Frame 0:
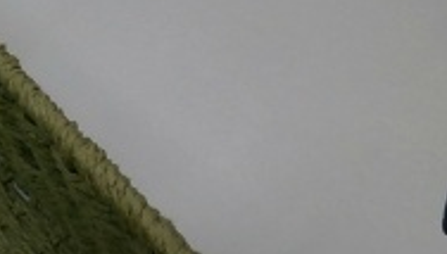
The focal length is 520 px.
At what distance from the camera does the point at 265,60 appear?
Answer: 30.7 cm.
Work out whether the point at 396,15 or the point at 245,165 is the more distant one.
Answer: The point at 396,15.
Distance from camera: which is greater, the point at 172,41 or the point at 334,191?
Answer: The point at 172,41.
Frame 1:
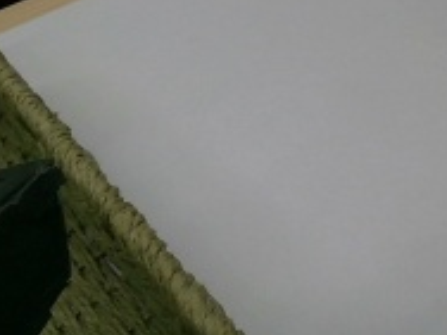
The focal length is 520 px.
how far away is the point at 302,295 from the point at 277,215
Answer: 4.7 cm.
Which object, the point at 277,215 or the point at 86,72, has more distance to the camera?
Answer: The point at 86,72.
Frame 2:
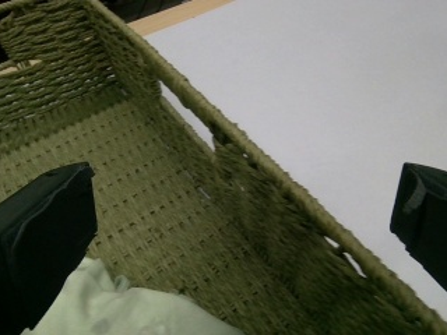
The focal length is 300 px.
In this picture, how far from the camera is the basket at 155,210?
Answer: 25.4 cm.
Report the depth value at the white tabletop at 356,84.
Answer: 34.5 cm.
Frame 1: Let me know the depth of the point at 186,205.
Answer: 26.6 cm.
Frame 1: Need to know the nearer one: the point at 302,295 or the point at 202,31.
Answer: The point at 302,295.
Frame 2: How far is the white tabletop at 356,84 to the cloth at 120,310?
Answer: 32.5 cm.
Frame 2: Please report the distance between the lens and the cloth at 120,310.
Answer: 16.0 cm.
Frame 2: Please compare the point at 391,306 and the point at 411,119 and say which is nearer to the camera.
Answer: The point at 391,306.
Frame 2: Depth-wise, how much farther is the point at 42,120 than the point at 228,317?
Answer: 13.0 cm.
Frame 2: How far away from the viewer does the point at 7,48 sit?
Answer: 28.1 cm.
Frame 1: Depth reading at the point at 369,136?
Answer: 27.8 cm.
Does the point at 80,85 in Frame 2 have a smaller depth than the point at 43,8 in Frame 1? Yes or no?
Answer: Yes.
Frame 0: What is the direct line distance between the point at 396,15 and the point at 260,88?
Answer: 11.1 cm.
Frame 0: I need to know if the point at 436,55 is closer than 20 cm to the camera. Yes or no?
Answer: No.
